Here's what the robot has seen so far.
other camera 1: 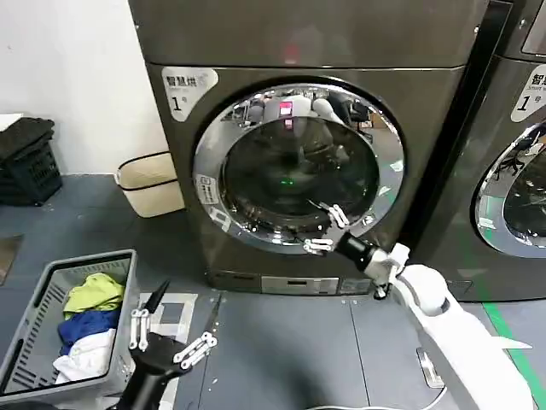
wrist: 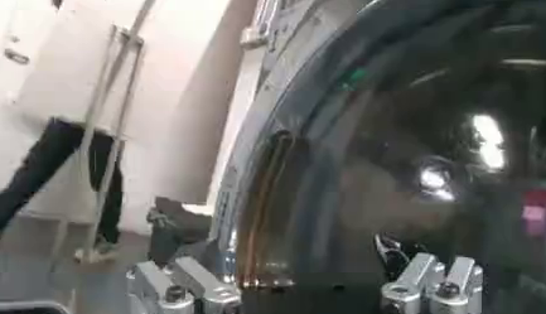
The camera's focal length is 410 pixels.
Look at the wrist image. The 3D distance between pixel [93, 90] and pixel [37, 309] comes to 0.83 m.
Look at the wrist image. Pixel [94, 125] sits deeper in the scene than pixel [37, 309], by 0.63 m.
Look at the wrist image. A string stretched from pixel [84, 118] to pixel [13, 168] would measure 1.89 m.
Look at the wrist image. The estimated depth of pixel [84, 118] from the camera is 1.48 m.
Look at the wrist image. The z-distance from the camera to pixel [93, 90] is 1.46 m.
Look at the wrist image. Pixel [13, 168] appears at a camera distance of 2.94 m.
